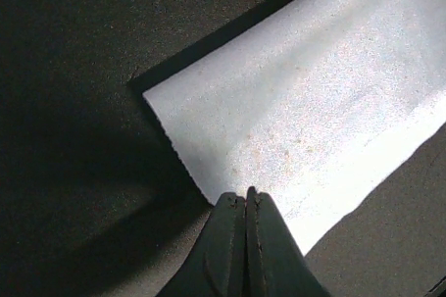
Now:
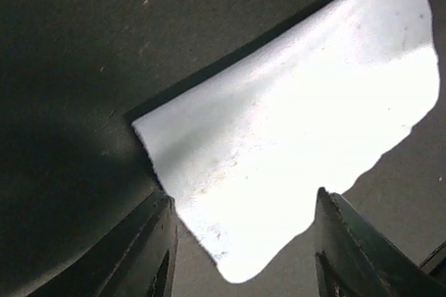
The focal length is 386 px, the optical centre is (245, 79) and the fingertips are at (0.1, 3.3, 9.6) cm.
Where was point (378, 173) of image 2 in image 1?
out of view
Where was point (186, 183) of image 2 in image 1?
[214, 161]
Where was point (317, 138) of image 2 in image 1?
[374, 102]
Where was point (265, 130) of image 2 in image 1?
[310, 97]
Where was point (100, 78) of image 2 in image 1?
[111, 36]
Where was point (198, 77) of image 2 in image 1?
[225, 36]
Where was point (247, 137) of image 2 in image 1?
[288, 107]
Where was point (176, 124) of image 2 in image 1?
[199, 96]
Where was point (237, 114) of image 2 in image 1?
[275, 80]
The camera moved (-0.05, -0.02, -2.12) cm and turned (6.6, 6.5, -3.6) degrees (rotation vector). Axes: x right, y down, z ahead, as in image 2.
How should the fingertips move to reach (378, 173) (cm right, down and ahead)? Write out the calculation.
In image 1: out of view, so can't triangulate
Depth ≈ 17.2 cm
Right of the camera = (x − centre x) × depth ÷ focal length = (378 − 245) × 17.2 ÷ 386 = 5.9 cm
Down from the camera = (y − centre y) × depth ÷ focal length = (173 − 79) × 17.2 ÷ 386 = 4.2 cm
From the fingertips = (right, down, depth) − fingertips = (5.9, 4.2, 17.2) − (0.1, 3.3, 9.6) = (5.8, 0.9, 7.6) cm
Is that point where the fingertips would close? no
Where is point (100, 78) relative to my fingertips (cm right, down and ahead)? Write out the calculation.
In image 1: (111, 36)
Lens distortion: small
Corrected for the turn = (111, 36) rotated by (-6.6, -6.5, 3.6) degrees = (63, 70)
Shift in x = 63 − 100 = -37 px
Pixels from centre = 63 − 245 = -182 px
Depth = (focal length × move right − pixels from centre × move ahead) ÷ shift = (386 × (-0.05) − (-182) × (-2.12)) ÷ (-37) = (-19.3 − 385.84) ÷ (-37) = -405.14 ÷ (-37) = 10.9 cm
Right of the camera = (x − centre x) × depth ÷ focal length = (100 − 245) × 10.9 ÷ 386 = -4.1 cm
Down from the camera = (y − centre y) × depth ÷ focal length = (78 − 79) × 10.9 ÷ 386 = 0.0 cm
From the fingertips = (right, down, depth) − fingertips = (-4.1, 0.0, 10.9) − (0.1, 3.3, 9.6) = (-4.2, -3.3, 1.3) cm
Is that point where the fingertips would close? no
